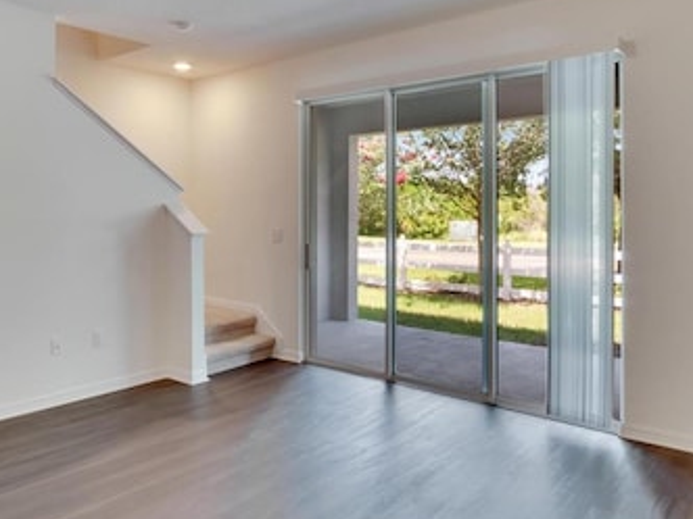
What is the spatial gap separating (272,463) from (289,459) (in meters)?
0.10

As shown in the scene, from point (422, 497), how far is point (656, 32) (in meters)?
2.87

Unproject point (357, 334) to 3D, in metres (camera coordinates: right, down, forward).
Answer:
(0.09, 0.62, 5.19)

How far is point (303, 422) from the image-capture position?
3845 mm

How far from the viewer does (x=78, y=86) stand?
5213 millimetres

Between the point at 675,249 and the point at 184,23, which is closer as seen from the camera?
the point at 675,249

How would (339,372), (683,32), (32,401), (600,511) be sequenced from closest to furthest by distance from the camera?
(600,511) → (683,32) → (32,401) → (339,372)

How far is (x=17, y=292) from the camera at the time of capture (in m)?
3.89

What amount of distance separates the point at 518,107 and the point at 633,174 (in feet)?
2.92

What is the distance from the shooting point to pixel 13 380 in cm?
391

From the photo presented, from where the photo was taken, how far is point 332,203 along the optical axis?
5.18 meters

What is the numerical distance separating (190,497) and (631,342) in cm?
260

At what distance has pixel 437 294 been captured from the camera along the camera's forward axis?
464 cm

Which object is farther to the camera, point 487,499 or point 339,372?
point 339,372

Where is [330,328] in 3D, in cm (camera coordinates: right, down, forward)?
(-14, 59, 531)

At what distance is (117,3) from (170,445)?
2.81 metres

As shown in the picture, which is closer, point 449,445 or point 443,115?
point 449,445

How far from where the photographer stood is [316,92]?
196 inches

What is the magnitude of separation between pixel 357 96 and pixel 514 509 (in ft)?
10.8

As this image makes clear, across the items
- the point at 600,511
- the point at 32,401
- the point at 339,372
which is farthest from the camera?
the point at 339,372

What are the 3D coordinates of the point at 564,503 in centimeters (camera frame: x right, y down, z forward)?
(99, 110, 285)

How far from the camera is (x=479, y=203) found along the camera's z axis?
4247 mm

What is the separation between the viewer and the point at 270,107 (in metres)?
5.39
